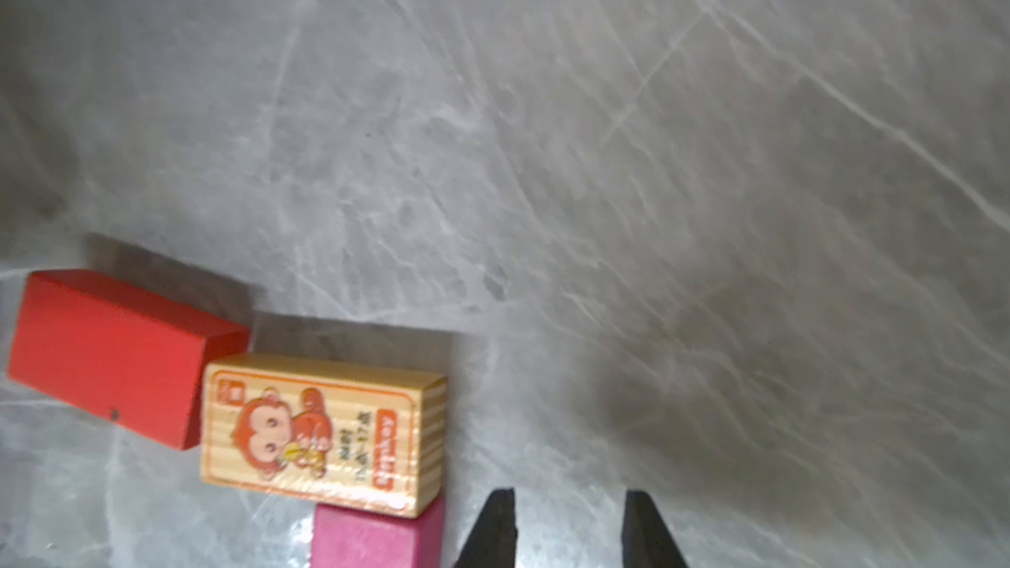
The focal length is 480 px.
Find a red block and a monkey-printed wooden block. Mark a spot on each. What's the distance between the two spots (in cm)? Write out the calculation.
Red block: pixel (114, 349), depth ≈ 12.8 cm
Monkey-printed wooden block: pixel (331, 432), depth ≈ 11.7 cm
Gap in the image plane ≈ 6.6 cm
Depth gap = 12.8 - 11.7 = 1.1 cm
Distance = √(gap in the image plane² + depth gap²) = √(6.6² + 1.1²) = 6.7 cm
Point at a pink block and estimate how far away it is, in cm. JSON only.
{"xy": [373, 556], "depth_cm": 11.5}
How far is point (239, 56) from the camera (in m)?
0.139
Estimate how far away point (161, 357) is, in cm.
12.6
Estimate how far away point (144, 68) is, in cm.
14.4
